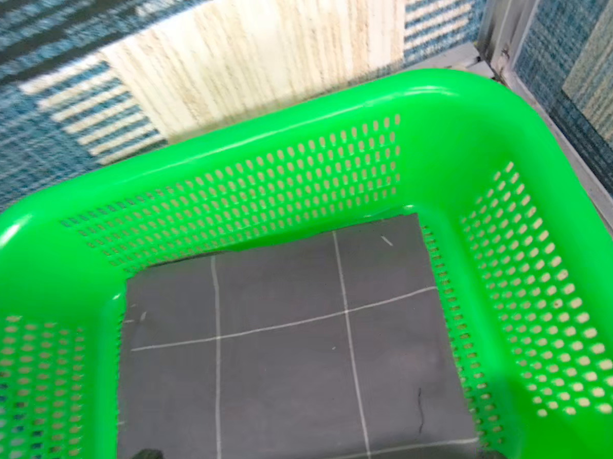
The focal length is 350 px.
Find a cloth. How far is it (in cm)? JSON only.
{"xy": [291, 387], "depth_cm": 23.5}
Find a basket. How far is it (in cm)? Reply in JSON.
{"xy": [428, 143], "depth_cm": 24.5}
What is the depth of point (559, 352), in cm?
19.3
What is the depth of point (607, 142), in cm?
30.0
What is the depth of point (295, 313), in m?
0.252
